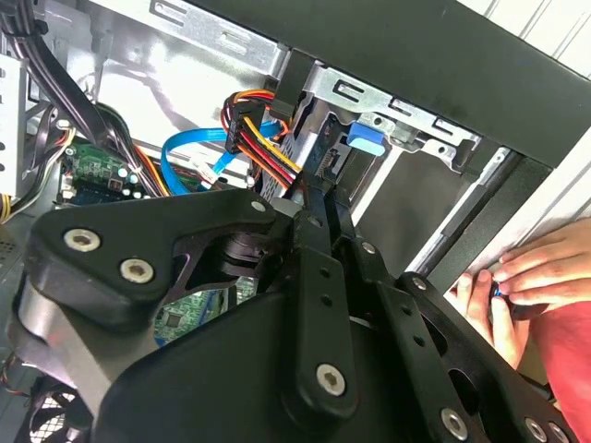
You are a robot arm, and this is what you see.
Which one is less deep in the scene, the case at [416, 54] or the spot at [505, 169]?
the case at [416, 54]
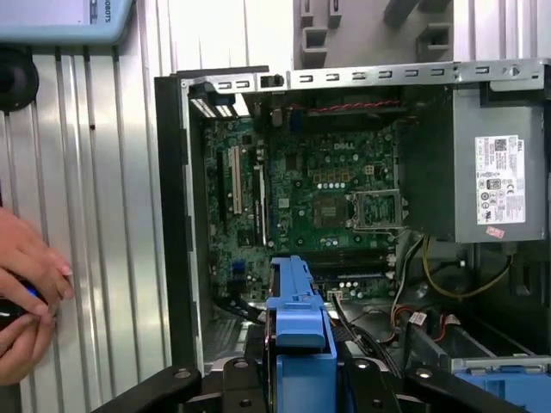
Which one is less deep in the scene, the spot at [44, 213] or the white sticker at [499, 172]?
the white sticker at [499, 172]
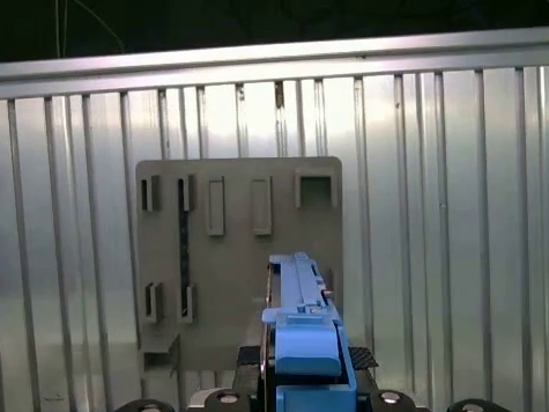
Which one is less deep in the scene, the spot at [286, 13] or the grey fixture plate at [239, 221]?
the grey fixture plate at [239, 221]
